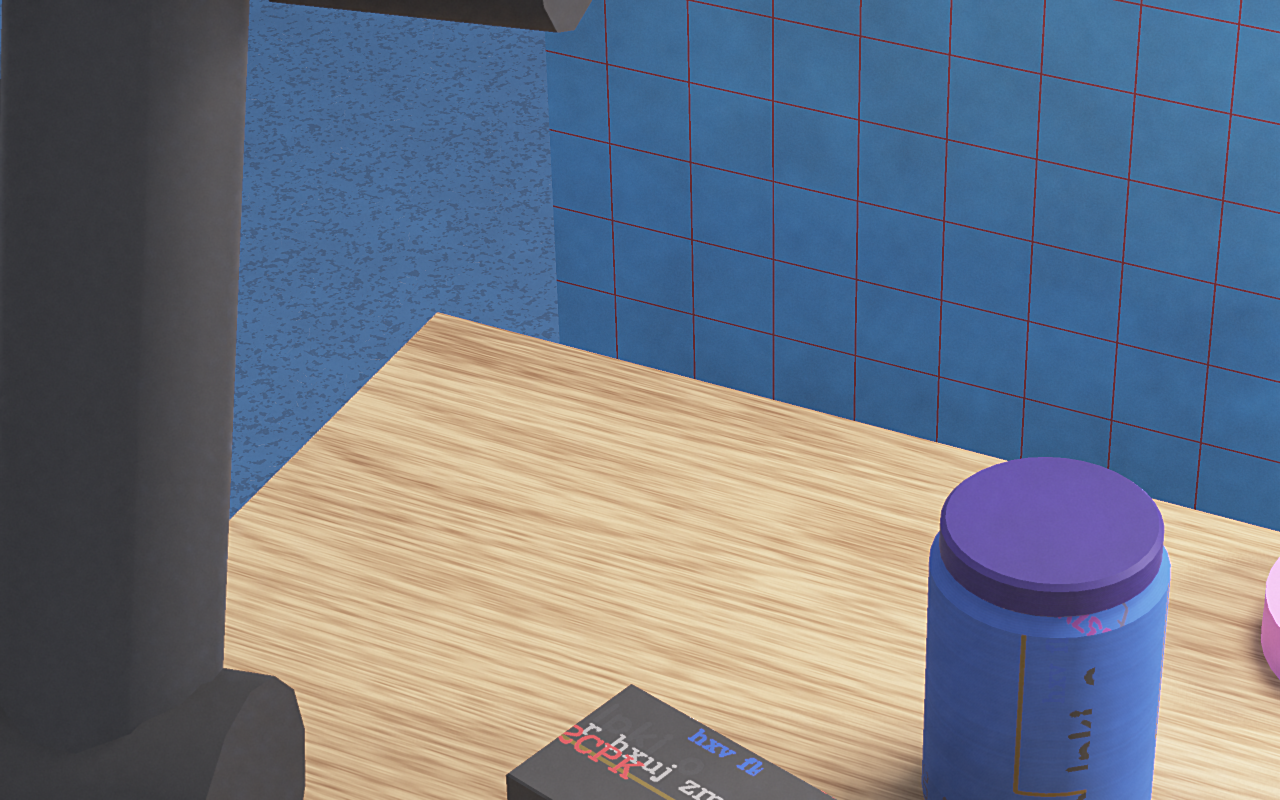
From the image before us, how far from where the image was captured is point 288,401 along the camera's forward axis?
9.297 ft

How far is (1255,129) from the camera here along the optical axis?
143.6 cm

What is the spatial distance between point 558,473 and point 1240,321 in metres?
0.333

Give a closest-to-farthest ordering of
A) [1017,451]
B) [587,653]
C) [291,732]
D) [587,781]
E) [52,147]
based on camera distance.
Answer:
[52,147], [291,732], [587,781], [587,653], [1017,451]

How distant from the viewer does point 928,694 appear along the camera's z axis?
1.199 metres

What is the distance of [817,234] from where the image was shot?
1581 mm

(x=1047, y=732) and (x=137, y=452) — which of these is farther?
(x=1047, y=732)

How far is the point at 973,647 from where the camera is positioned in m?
1.154

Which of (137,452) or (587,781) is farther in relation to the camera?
(587,781)

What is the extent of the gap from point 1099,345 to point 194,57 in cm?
70.2

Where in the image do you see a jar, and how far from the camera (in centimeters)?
(1044, 636), 113.7 centimeters

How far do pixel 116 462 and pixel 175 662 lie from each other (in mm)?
68

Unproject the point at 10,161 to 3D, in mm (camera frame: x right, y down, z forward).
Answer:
(-187, -71, 948)

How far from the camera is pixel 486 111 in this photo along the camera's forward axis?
325.6 centimetres

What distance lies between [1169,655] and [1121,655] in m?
0.164

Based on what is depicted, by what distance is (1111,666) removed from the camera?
1149mm

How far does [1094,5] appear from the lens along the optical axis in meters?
1.440

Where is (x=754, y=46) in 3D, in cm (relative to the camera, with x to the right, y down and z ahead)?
(5.5, -17.1, 153.8)
